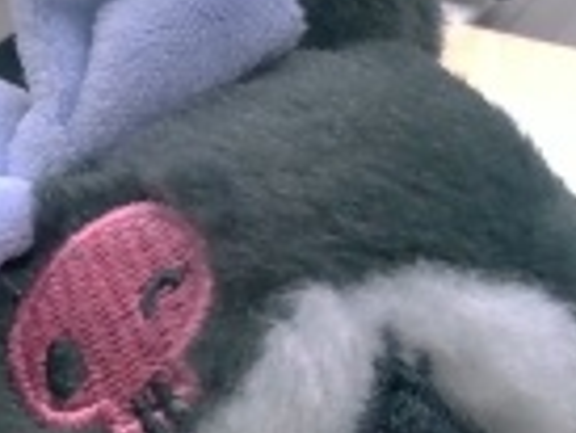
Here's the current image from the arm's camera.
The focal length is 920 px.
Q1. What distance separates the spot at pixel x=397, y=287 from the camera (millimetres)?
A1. 76 millimetres.

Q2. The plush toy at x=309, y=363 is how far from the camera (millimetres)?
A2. 73 millimetres.

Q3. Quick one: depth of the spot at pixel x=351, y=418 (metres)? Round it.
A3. 0.07 metres.

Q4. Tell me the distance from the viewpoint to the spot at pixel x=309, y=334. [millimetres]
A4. 73 millimetres.

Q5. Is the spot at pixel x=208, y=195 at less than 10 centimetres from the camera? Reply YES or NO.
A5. YES.

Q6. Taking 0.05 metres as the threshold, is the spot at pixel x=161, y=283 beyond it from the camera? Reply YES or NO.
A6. YES.

